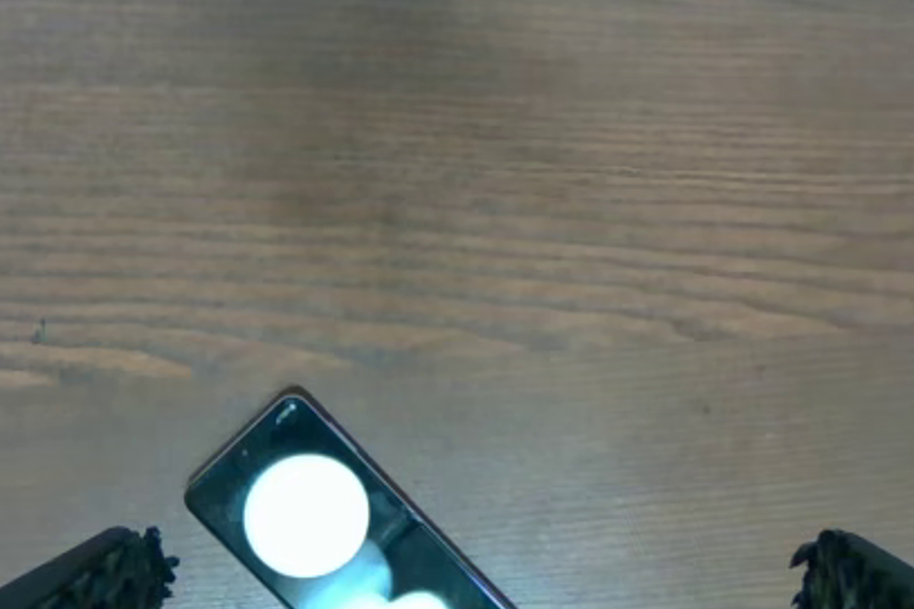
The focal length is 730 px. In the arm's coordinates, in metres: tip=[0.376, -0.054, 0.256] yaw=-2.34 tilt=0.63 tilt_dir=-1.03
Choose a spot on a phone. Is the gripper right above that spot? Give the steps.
Phone: pixel (290, 495)
Going straight down, the gripper lands at: (379, 467)
Offset right in the picture ≈ -0.041 m
Offset up in the picture ≈ -0.013 m
Picture right, in the arm's axes = (cos(yaw), sin(yaw)) = (cos(-2.34), sin(-2.34)) = (-0.696, -0.718)
Picture up, in the arm's axes = (-sin(yaw), cos(yaw)) = (0.718, -0.696)
Move = offset right × picture right + offset up × picture up = -0.041 × (-0.696, -0.718) + (-0.013) × (0.718, -0.696) = (0.019, 0.038) m
New position = tip + move = (0.376, -0.054) + (0.019, 0.038) = (0.395, -0.016) m
Distance to move = √(0.019² + 0.038²) = 0.042 m
Lined up (within 0.02 m)? 0.042 ≥ 0.02, so no
